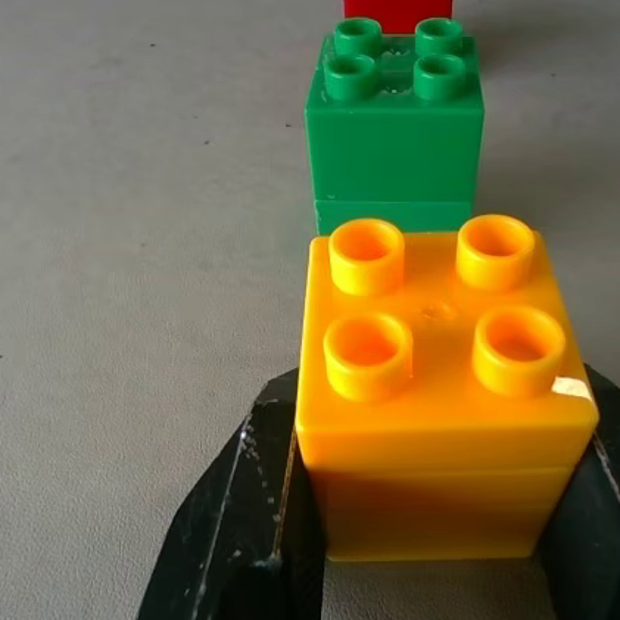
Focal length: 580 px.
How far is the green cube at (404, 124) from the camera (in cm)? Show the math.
Real span ≈ 3.1 cm
Endpoints: (307, 127), (482, 122)
Apparent span = √((482 - 307)² + (127 - 122)²) = 175 px
Distance = focal length × real span / apparent span = 580 × 3.1 / 175 = 10.3 cm
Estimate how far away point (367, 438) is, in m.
0.064
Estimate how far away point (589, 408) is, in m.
0.065
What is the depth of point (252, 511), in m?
0.061
